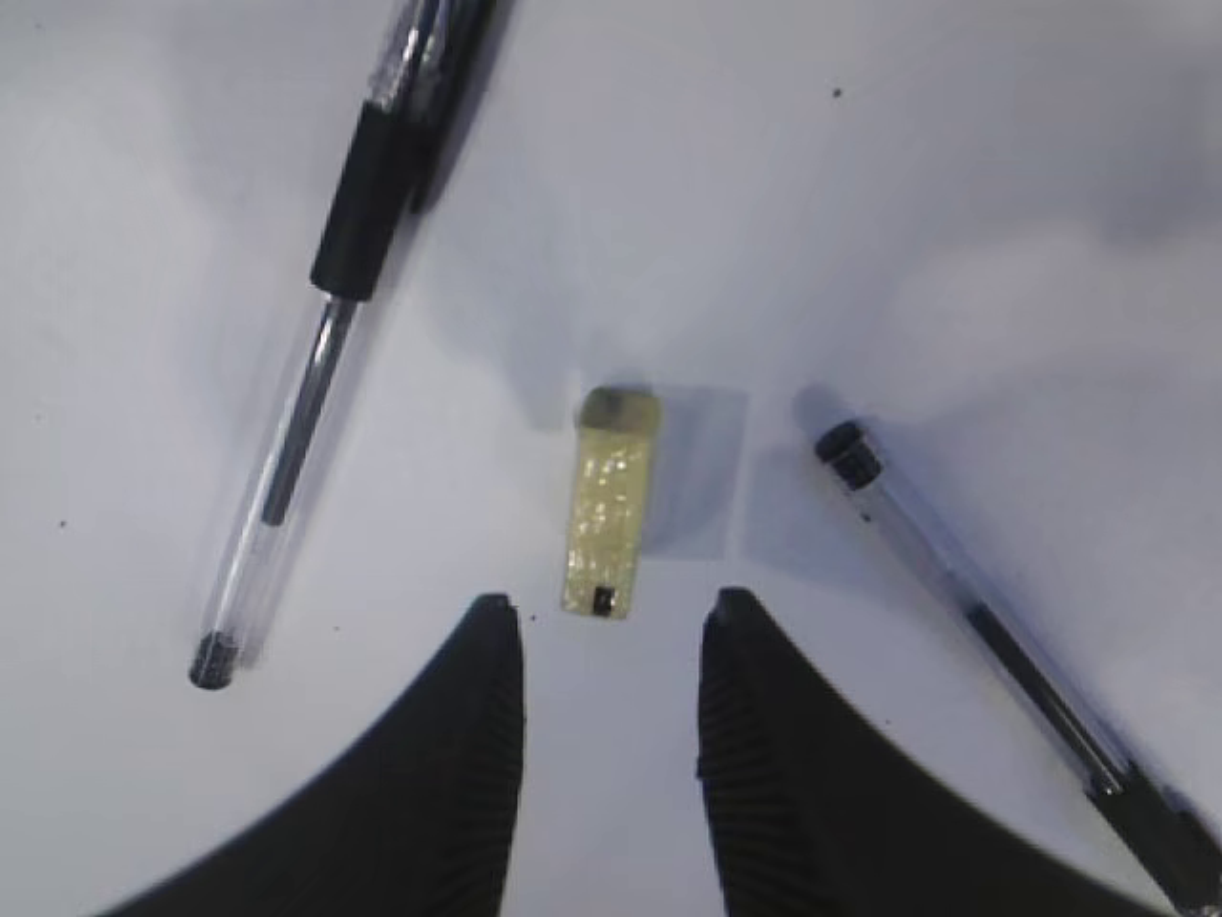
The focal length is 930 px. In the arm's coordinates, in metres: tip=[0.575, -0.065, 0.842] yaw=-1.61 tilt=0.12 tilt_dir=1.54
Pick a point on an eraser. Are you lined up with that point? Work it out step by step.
Eraser: pixel (613, 503)
Spot straight below the gripper: (622, 519)
Error right in the picture ≈ -0.001 m
Error up in the picture ≈ 0.003 m
Picture right, in the arm's axes = (cos(yaw), sin(yaw)) = (cos(-1.61), sin(-1.61)) = (-0.039, -0.999)
Picture up, in the arm's axes = (-sin(yaw), cos(yaw)) = (0.999, -0.039)
Move = error right * picture right + error up * picture up = -0.001 * (-0.039, -0.999) + 0.003 * (0.999, -0.039) = (0.003, 0.001) m
New position = tip + move = (0.575, -0.065) + (0.003, 0.001) = (0.578, -0.064) m
Distance to move = sqrt(0.003^2 + 0.001^2) = 0.003 m
Lined up (within 0.02 m)? 0.003 < 0.02, so yes
